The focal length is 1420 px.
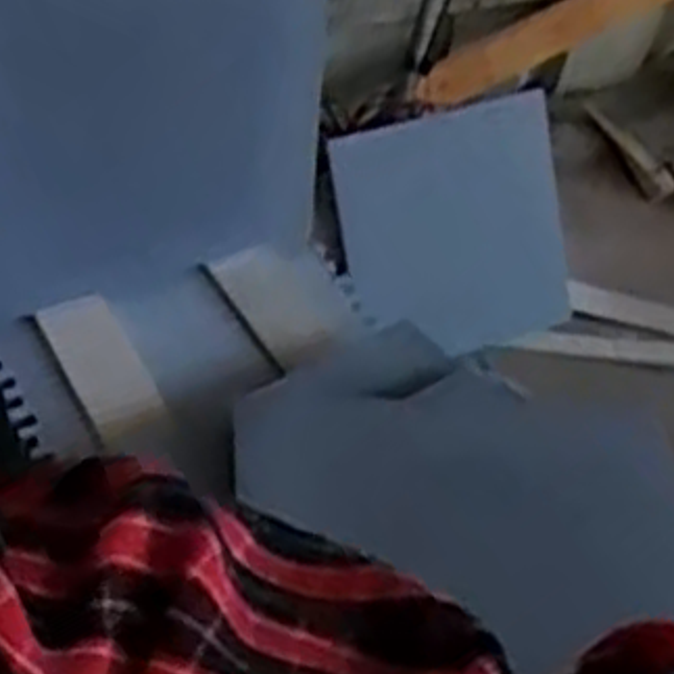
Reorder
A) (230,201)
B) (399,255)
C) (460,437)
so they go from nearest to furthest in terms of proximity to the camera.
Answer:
1. (460,437)
2. (230,201)
3. (399,255)

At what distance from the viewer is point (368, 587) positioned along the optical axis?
26.9 centimetres

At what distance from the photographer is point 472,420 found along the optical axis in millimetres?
1027

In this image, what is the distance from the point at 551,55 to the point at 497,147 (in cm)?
31.1

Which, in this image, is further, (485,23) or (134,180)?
(485,23)

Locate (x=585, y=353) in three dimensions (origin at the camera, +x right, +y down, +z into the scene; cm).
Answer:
(31.1, 2.3, 185.4)

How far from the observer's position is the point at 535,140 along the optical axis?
5.752 feet

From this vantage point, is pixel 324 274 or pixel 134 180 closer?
pixel 134 180

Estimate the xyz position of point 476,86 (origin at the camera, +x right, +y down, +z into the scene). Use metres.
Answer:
(0.179, -0.326, 1.925)

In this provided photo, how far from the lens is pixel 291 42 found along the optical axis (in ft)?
3.528

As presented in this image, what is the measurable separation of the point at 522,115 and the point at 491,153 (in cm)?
5.5

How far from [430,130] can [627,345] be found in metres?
0.388

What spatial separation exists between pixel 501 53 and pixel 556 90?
0.719 ft

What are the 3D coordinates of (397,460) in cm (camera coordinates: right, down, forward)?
(4.3, 8.9, 102.6)

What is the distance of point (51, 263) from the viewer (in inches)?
43.29

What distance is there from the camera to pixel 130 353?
3.855 feet

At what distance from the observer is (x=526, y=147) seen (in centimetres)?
175.3

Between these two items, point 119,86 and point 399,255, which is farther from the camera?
point 399,255

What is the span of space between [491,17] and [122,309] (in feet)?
2.976

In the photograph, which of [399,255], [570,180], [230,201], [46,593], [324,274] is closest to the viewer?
[46,593]

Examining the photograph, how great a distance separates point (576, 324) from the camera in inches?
73.13

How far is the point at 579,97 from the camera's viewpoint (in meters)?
2.129

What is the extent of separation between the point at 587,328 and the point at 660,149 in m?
0.373
